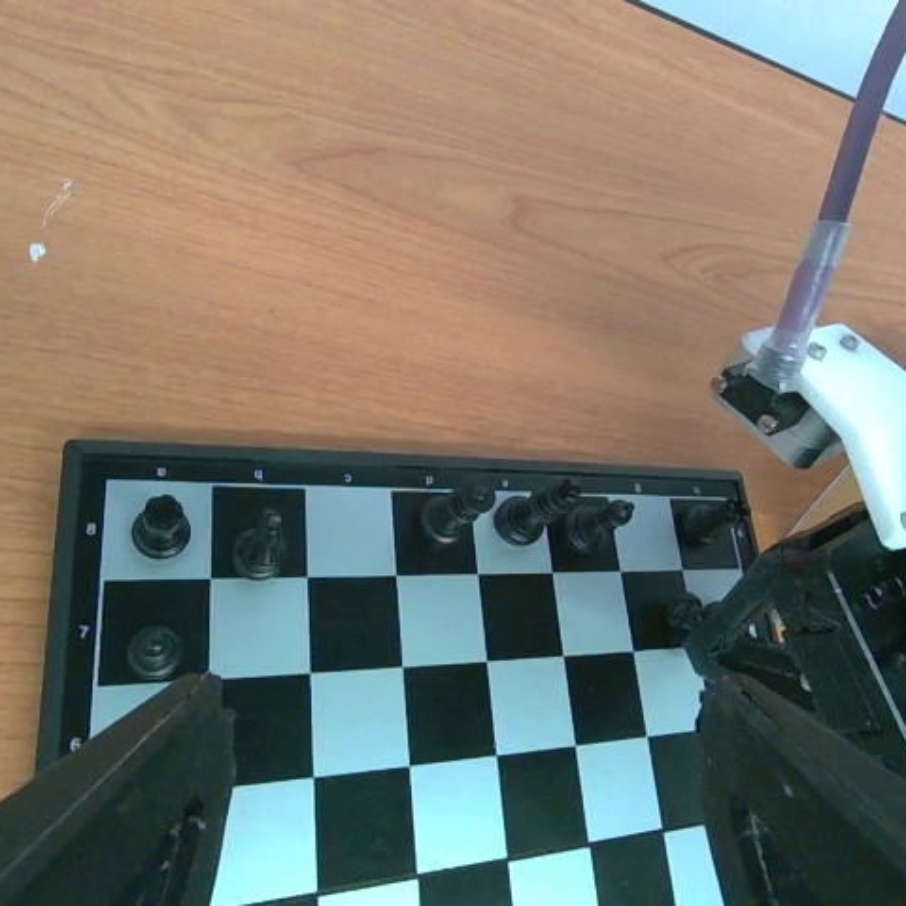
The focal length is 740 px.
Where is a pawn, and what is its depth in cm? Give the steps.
Pixel: (151, 648)
Endpoints: (127, 653), (182, 653)
Span in pixels = 182 - 127 = 55 px
Real span ≈ 1.5 cm
Distance from the camera = focal length × real span / span in pixels = 740 × 1.5 / 55 = 20.2 cm
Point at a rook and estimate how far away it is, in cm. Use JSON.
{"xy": [161, 525], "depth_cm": 21.6}
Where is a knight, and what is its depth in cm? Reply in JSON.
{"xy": [257, 548], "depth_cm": 22.8}
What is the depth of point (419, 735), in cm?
24.6
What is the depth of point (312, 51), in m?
0.357
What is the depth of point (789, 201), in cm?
46.3
